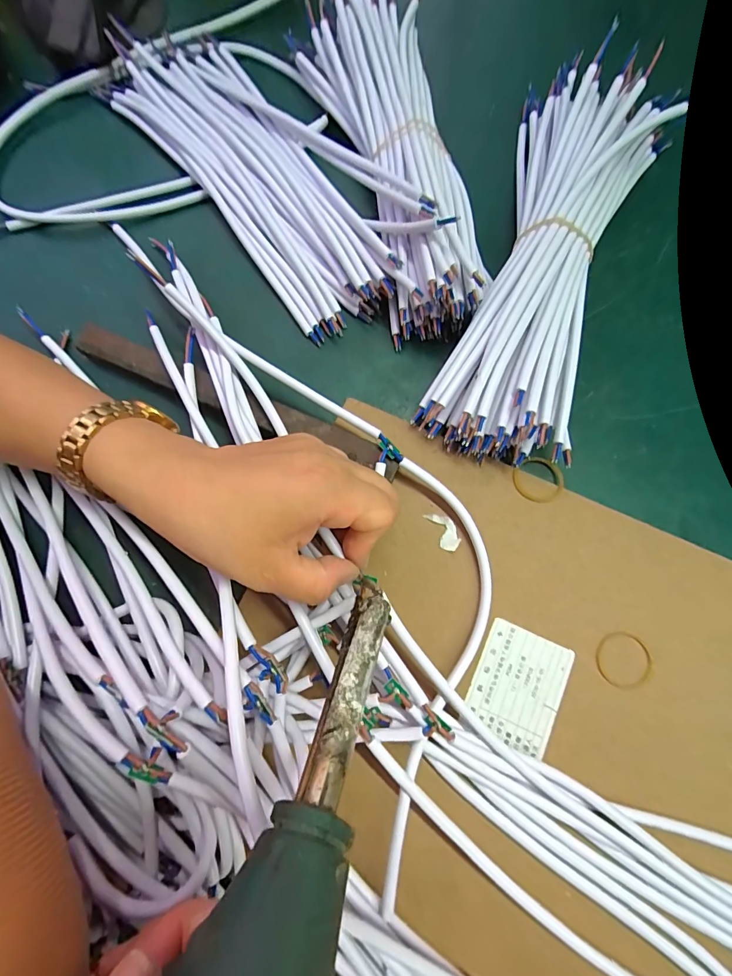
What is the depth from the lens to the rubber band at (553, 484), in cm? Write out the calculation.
Edges: (512, 480), (564, 480)
Actual span across the view ≈ 3.4 cm
Span in pixels = 564 - 512 = 52 px
Focal length ≈ 410 px
Depth = focal length × actual span / span in pixels = 410 × 3.4 / 52 = 26.8 cm
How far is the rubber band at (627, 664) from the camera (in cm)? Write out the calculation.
Edges: (623, 631), (623, 689)
Actual span across the view ≈ 3.4 cm
Span in pixels = 689 - 631 = 58 px
Depth = focal length × actual span / span in pixels = 410 × 3.4 / 58 = 24.0 cm
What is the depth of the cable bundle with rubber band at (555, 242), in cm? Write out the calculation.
Edges: (614, 25), (463, 454)
Actual span across the view ≈ 31.1 cm
Span in pixels = √((614 - 463)² + (454 - 25)²) = 455 px
Depth = focal length × actual span / span in pixels = 410 × 31.1 / 455 = 28.0 cm
